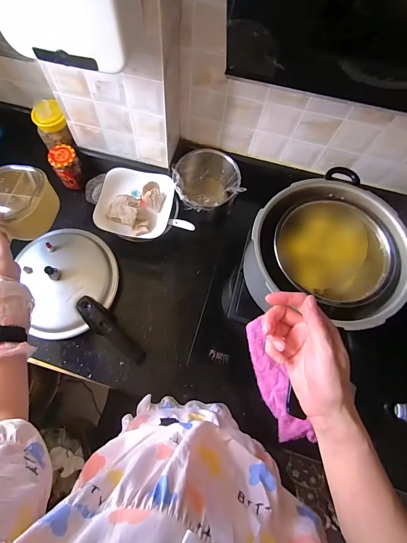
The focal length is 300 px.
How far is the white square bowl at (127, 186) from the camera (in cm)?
70.0
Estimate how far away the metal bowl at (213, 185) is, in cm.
73.9
